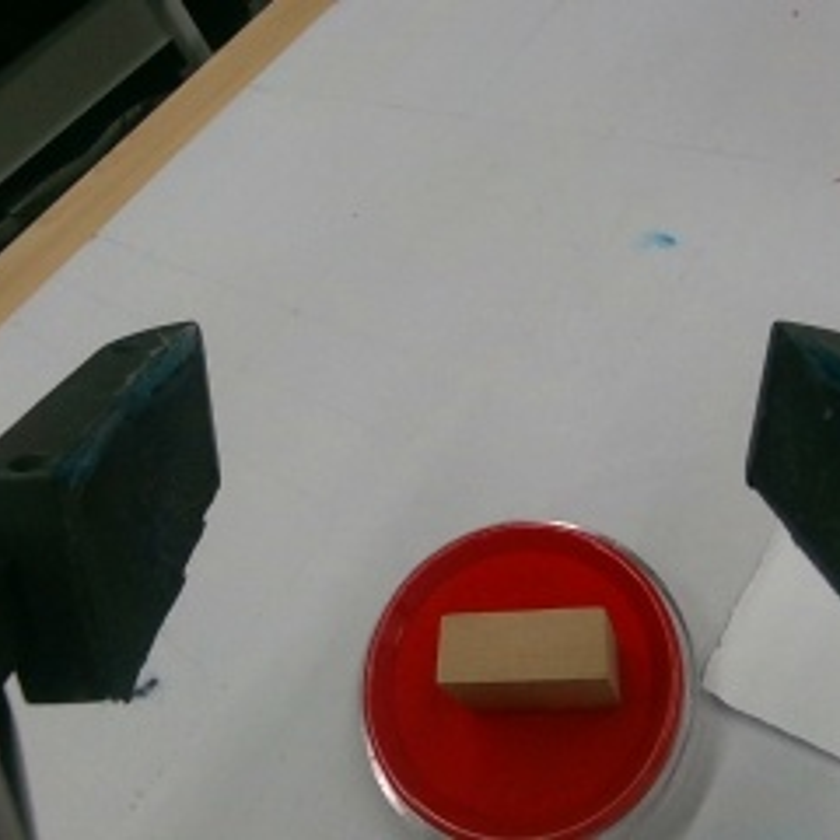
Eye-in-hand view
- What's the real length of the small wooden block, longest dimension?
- 3.6 cm.
